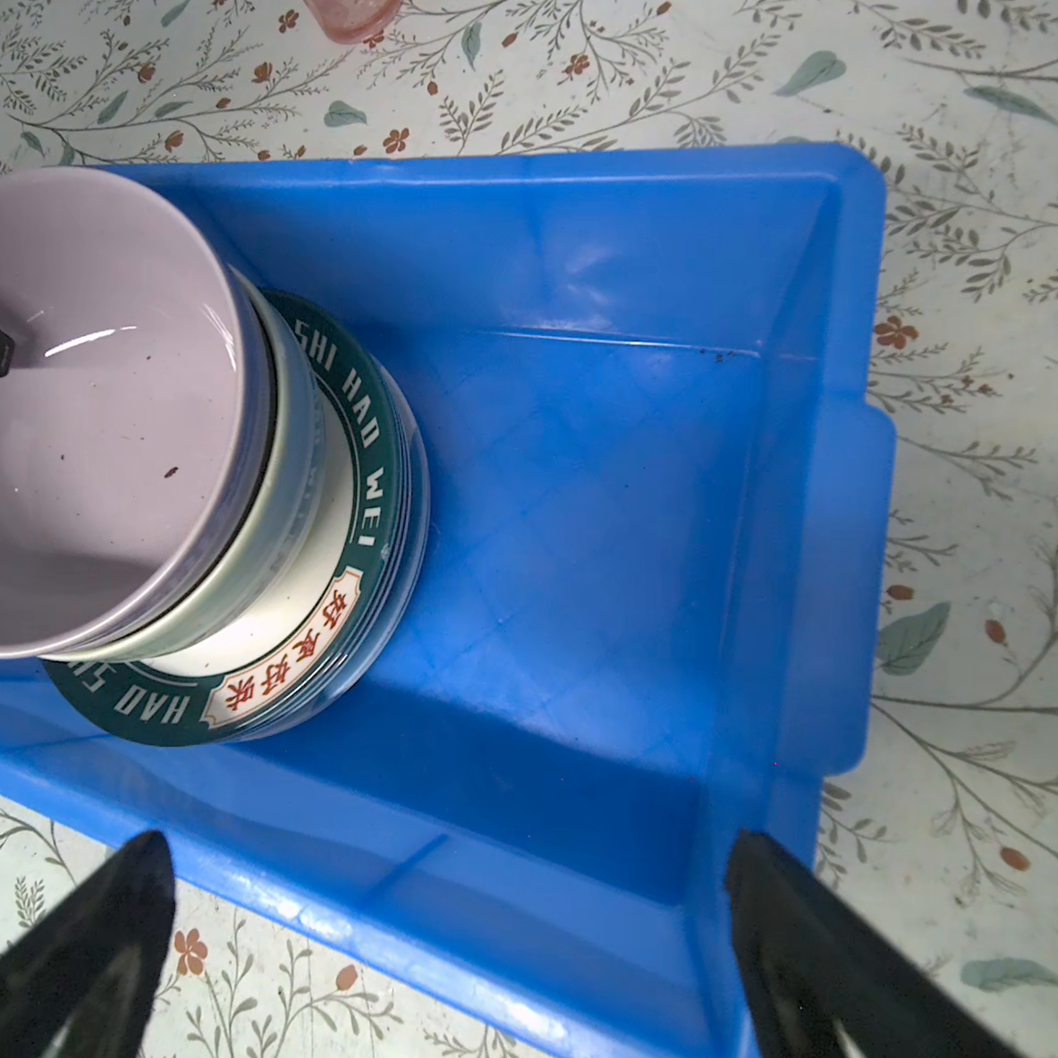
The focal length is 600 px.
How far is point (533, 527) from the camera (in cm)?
27.2
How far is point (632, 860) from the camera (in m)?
0.230
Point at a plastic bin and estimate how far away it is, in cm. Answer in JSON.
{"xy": [613, 315], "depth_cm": 26.2}
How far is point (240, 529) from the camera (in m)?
0.198
